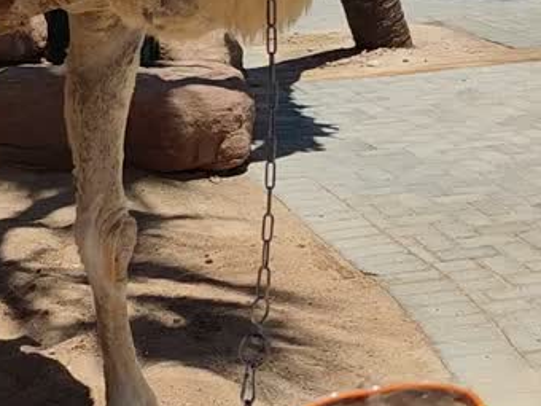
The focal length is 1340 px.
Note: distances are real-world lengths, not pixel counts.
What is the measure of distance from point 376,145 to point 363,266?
2.31 metres

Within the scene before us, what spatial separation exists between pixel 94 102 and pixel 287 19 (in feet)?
3.42

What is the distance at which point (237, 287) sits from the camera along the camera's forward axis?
18.9ft

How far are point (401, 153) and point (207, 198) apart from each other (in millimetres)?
1477

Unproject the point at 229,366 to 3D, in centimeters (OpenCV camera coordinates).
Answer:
(-15, 59, 482)

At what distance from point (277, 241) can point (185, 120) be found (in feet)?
4.00

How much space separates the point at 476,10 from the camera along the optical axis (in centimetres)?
1346

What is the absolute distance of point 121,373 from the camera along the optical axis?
156 inches

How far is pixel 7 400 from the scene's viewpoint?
4388mm

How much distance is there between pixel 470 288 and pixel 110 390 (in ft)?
7.77

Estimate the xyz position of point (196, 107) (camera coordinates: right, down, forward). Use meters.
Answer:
(-0.41, -0.53, 7.47)

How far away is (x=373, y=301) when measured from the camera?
5743 millimetres

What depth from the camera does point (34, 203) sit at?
22.4 ft

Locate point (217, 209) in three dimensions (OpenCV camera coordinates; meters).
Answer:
(-0.28, 0.03, 7.00)

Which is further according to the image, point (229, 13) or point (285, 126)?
point (285, 126)

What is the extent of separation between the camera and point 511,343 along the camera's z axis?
532 cm

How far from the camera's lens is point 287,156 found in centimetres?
814

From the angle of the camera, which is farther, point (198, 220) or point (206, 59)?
point (206, 59)

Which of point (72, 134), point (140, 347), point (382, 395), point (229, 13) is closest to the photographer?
point (382, 395)

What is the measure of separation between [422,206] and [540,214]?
60cm

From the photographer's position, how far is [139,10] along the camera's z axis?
3.04 m

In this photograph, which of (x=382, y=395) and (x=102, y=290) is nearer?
(x=382, y=395)

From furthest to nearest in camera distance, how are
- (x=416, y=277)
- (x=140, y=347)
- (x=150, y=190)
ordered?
(x=150, y=190) → (x=416, y=277) → (x=140, y=347)
